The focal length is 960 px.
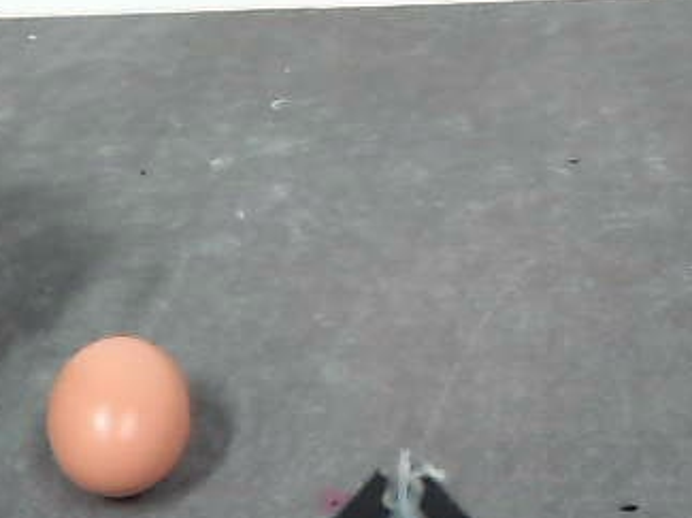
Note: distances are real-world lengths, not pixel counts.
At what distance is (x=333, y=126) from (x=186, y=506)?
29.3 cm

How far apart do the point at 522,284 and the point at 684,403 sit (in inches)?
3.64

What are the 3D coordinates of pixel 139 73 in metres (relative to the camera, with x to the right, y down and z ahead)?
(-0.133, -0.120, 0.643)

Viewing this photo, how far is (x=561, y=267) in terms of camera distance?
0.40 m

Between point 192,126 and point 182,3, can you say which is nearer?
point 192,126

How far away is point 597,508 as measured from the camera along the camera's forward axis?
279mm

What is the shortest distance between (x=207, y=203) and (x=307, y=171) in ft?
0.18

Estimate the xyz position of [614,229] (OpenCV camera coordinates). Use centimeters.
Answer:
(11.9, -1.3, 42.2)

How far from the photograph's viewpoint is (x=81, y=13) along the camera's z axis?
2.526 ft

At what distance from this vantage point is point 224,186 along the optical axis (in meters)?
0.49

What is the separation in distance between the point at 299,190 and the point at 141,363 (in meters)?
0.19

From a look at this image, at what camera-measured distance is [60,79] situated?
64.1 cm

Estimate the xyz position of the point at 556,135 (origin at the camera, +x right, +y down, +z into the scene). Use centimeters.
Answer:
(11.3, -6.6, 51.1)

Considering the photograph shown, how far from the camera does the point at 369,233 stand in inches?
17.23

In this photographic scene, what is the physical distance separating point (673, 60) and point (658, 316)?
28.4 cm

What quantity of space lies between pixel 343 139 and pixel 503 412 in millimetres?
246

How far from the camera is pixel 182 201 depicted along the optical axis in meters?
0.48

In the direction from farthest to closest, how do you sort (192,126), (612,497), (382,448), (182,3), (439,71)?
(182,3)
(439,71)
(192,126)
(382,448)
(612,497)

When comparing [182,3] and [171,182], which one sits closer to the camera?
[171,182]

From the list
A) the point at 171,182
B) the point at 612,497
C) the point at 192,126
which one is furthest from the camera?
the point at 192,126

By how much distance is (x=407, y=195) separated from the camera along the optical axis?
46.6 cm

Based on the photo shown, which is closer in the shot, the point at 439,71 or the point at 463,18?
the point at 439,71

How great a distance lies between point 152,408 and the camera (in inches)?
11.45
